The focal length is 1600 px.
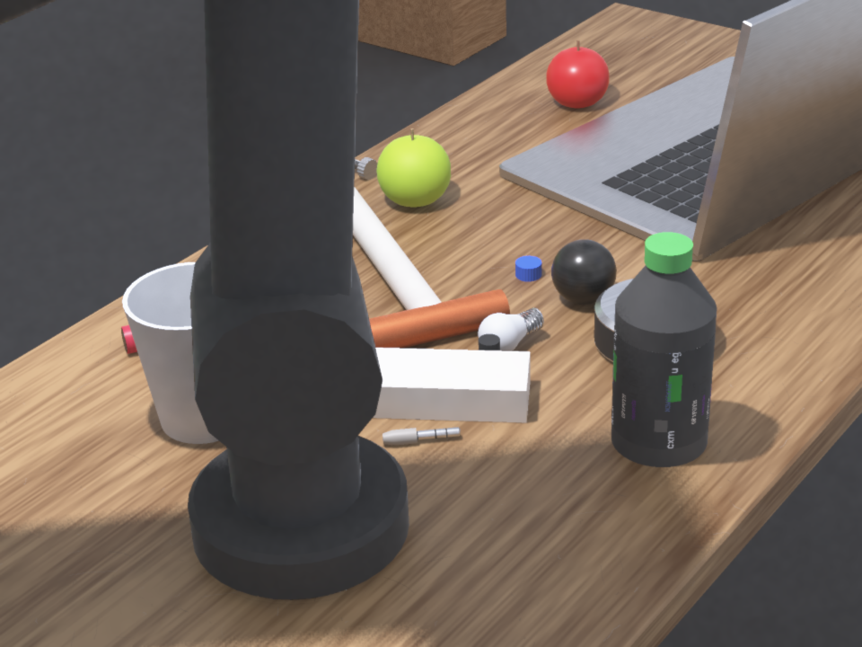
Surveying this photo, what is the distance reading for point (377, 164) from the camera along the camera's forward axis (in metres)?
1.38

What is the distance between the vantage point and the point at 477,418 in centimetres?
111.3

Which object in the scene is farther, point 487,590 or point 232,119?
point 487,590

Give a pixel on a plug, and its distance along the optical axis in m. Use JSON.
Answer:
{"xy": [416, 435], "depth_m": 1.089}

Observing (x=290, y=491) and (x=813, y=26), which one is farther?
(x=813, y=26)

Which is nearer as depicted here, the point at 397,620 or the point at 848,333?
the point at 397,620

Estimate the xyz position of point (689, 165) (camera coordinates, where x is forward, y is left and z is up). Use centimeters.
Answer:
(140.6, -22.6, 13.8)

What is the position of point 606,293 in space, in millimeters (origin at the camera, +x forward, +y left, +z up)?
(1186, -130, 22)

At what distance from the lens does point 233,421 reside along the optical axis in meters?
0.90

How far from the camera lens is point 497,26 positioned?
338.5 cm

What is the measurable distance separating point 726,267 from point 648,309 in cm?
29.0

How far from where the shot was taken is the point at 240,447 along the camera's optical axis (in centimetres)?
91.0

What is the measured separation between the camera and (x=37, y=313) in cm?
252.9

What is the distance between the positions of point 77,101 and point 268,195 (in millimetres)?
2474

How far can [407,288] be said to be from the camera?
1226mm

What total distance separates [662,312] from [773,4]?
2689 millimetres

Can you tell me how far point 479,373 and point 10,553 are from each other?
1.101 ft

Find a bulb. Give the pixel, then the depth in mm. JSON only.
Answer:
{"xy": [512, 327], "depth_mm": 1169}

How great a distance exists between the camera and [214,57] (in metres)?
0.83
